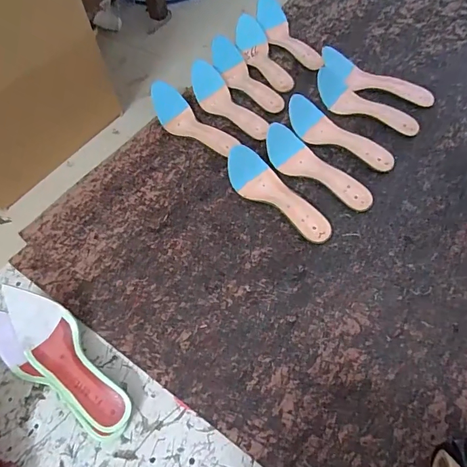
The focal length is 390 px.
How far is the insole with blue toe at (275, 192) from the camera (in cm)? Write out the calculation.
Endpoints: (229, 152), (325, 241)
Real size: about 22.2 cm
Size in the image = sqrt((325 - 229)^2 + (241 - 152)^2) = 131 px
Depth = focal length * real size / size in the image = 390 * 22.2 / 131 = 66.1 cm
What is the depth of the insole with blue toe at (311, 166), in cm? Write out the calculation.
Endpoints: (266, 133), (367, 209)
Real size: about 22.0 cm
Size in the image = sqrt((367 - 266)^2 + (209 - 133)^2) = 126 px
Depth = focal length * real size / size in the image = 390 * 22.0 / 126 = 68.1 cm
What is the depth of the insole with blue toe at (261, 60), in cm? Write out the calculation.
Endpoints: (239, 17), (285, 92)
Real size: about 19.8 cm
Size in the image = sqrt((285 - 239)^2 + (92 - 17)^2) = 88 px
Depth = focal length * real size / size in the image = 390 * 19.8 / 88 = 87.8 cm
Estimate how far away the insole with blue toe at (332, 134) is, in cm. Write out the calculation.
Endpoints: (288, 103), (391, 170)
Real size: about 22.5 cm
Size in the image = sqrt((391 - 288)^2 + (170 - 103)^2) = 123 px
Depth = focal length * real size / size in the image = 390 * 22.5 / 123 = 71.3 cm
